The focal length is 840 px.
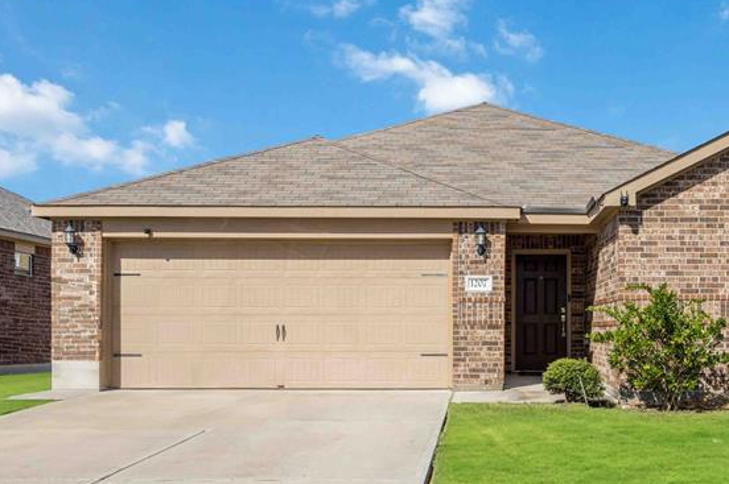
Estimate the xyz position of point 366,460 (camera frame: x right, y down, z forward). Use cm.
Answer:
(3, 208, 816)

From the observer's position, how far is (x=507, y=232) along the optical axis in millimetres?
15093

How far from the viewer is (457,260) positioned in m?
13.9

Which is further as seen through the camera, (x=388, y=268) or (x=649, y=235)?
(x=388, y=268)

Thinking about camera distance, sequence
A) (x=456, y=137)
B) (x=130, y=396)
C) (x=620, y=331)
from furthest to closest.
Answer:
(x=456, y=137) > (x=130, y=396) > (x=620, y=331)

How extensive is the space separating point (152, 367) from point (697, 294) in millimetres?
8993

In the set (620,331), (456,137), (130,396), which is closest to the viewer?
(620,331)

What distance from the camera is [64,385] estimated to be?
48.3 feet

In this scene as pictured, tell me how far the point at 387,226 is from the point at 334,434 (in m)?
5.15

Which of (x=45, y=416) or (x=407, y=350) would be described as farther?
(x=407, y=350)

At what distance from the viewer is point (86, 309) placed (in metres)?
14.8

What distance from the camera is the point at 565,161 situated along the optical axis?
57.2 feet

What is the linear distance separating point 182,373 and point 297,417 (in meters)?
4.29

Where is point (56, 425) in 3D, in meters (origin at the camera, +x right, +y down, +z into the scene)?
(-3.70, 2.23, 10.95)

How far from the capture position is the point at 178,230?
14653mm

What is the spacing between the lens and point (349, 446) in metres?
8.96

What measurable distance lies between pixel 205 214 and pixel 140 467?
21.9ft

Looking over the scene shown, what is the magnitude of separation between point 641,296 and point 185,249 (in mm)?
7588

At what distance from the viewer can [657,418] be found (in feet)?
34.7

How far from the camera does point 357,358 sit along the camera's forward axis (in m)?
14.3

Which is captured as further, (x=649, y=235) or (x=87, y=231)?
(x=87, y=231)

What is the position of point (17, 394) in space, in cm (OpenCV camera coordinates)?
(-553, 247, 1462)

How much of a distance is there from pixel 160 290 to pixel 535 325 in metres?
6.86
